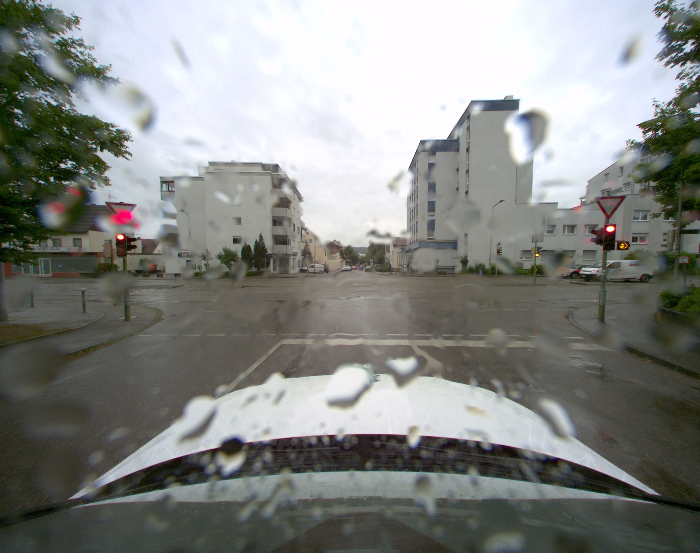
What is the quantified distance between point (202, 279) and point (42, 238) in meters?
25.5

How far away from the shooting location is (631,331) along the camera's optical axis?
6783 millimetres

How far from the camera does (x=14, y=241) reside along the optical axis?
6219 mm

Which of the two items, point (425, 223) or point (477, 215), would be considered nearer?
point (477, 215)

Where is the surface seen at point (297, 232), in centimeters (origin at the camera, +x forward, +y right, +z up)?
(4773, -1044, 756)

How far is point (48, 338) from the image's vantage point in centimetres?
662

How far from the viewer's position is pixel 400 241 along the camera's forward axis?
7783 centimetres

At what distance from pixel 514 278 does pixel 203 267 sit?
40.1 m

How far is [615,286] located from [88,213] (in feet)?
101

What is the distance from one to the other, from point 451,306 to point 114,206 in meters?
13.8

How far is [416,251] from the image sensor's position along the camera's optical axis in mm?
44067

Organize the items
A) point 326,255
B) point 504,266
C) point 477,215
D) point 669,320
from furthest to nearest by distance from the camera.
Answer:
point 326,255 → point 477,215 → point 504,266 → point 669,320

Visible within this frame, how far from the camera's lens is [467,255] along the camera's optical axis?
34.8 metres

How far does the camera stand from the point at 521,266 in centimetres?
3427

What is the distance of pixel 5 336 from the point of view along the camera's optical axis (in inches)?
245

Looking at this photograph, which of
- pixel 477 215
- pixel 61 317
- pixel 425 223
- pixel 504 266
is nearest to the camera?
pixel 61 317

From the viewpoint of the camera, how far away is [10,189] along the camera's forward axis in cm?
584

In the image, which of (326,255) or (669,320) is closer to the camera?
(669,320)

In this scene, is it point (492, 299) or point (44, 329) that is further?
point (492, 299)

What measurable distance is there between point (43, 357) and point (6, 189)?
395cm

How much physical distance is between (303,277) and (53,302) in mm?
21063

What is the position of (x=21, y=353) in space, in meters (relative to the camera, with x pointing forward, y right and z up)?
(5.24, -6.67, -1.56)

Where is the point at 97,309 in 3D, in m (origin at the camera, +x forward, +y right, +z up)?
(12.52, -12.31, -1.63)
